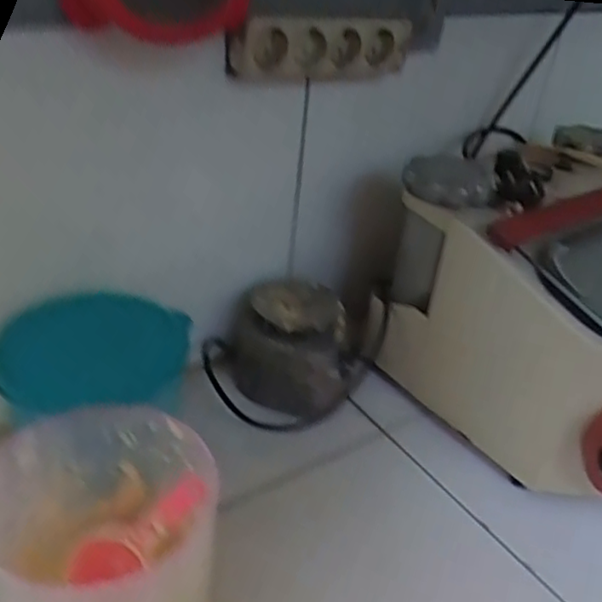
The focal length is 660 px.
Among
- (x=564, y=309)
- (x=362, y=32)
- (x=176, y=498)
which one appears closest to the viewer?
(x=176, y=498)

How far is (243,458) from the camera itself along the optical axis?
700 millimetres

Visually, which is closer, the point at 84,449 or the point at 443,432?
the point at 84,449

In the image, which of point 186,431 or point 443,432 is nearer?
point 186,431

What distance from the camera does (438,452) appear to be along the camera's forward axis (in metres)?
0.718

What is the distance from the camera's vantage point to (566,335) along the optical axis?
23.25 inches

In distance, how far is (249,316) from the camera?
2.416ft

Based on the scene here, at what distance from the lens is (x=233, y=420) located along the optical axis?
27.87 inches

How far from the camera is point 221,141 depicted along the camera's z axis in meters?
0.743

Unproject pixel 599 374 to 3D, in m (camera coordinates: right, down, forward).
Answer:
(0.267, 0.066, 0.585)

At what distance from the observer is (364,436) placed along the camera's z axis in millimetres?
732

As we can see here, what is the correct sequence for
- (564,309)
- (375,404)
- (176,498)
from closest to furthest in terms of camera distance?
(176,498) → (564,309) → (375,404)

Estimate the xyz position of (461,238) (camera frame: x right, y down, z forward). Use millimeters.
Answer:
(162, -62, 659)

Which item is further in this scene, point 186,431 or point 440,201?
point 440,201

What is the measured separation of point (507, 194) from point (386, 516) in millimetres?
360

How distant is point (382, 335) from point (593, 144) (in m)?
0.361

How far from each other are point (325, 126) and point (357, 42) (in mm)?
560

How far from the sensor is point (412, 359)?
74.9 centimetres

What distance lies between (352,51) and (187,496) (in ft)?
1.594

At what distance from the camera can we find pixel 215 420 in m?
0.707

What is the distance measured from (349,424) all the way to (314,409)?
0.043m

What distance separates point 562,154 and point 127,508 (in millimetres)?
653

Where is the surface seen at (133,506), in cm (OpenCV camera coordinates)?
(-14.5, 17.8, 56.9)
